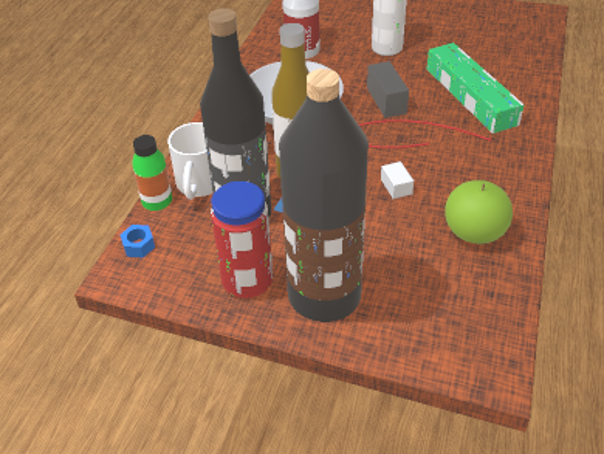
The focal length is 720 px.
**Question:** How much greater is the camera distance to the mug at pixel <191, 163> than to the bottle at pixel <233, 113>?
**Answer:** The depth of the mug at pixel <191, 163> exceeds that of the bottle at pixel <233, 113> by 134mm.

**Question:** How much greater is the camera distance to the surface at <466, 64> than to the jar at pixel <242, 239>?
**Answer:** The depth of the surface at <466, 64> exceeds that of the jar at pixel <242, 239> by 341mm.

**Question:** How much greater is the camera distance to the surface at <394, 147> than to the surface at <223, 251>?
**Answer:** The depth of the surface at <394, 147> exceeds that of the surface at <223, 251> by 241mm.

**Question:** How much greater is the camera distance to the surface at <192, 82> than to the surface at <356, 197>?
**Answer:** The depth of the surface at <192, 82> exceeds that of the surface at <356, 197> by 1544mm.

